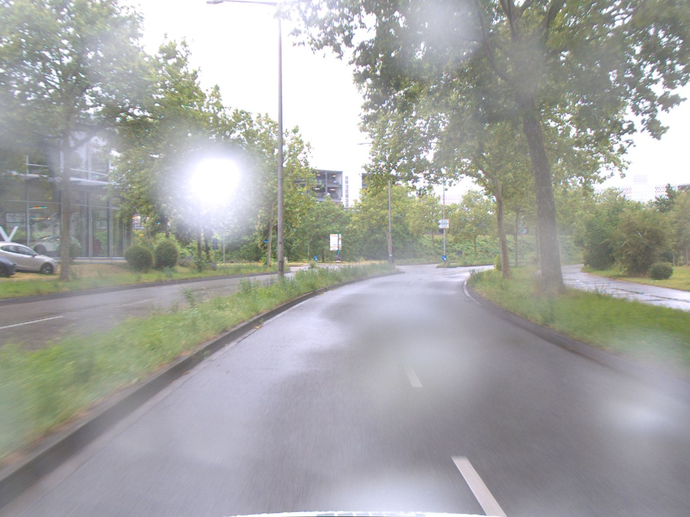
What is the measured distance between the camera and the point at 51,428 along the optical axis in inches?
204

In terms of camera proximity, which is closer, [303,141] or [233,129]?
[233,129]

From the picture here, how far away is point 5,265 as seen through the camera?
32966 millimetres

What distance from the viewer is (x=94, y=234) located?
4756cm

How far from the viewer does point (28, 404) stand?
16.4 feet

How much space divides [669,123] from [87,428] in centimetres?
1742

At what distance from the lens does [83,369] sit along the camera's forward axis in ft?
22.2

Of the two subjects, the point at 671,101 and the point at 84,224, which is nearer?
the point at 671,101

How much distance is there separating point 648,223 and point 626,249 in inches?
128

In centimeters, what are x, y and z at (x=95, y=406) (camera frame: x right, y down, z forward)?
(-219, 123, 607)

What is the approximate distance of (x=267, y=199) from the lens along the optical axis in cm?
5801

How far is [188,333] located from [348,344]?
9.37ft

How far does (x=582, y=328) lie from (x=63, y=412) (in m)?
9.93

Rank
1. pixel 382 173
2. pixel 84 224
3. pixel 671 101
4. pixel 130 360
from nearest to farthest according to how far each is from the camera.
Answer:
pixel 130 360, pixel 671 101, pixel 382 173, pixel 84 224

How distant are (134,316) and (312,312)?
7284 mm

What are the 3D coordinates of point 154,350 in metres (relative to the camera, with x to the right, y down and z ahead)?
(-2.40, 1.11, 8.74)

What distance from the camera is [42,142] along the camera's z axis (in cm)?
2710

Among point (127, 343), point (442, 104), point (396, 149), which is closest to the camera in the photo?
point (127, 343)

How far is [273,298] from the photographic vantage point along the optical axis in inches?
747

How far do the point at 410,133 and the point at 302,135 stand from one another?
76.4 ft

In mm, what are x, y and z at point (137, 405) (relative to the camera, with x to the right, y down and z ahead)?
(-2045, 1380, 6852)

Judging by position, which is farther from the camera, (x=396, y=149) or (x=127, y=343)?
(x=396, y=149)

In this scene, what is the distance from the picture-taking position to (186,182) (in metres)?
44.8
